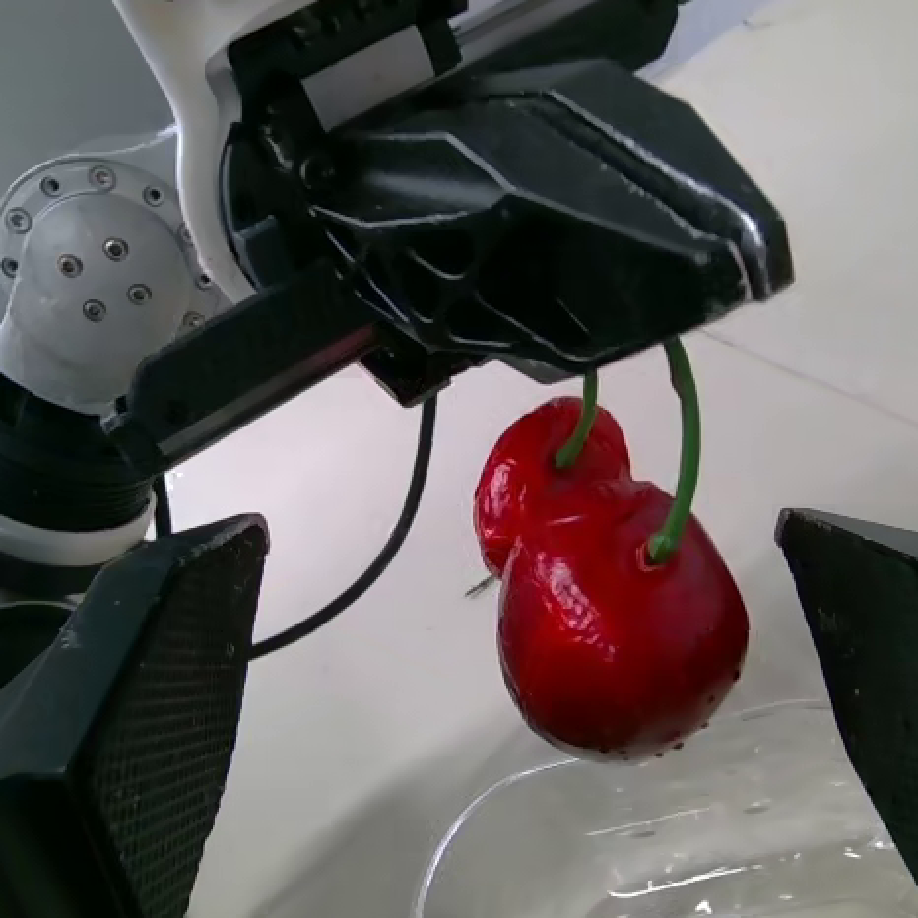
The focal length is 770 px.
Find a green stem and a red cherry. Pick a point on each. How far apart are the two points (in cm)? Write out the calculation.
Green stem: at (664, 540), depth ≈ 8.5 cm
Red cherry: at (621, 645), depth ≈ 8.3 cm
Offset in the image plane ≈ 1.2 cm
Depth offset = 8.5 - 8.3 = 0.2 cm
Distance = √(offset in the image plane² + depth offset²) = √(1.2² + 0.2²) = 1.2 cm
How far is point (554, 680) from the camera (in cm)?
8.6
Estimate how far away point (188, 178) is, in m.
0.111
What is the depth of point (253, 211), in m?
0.112
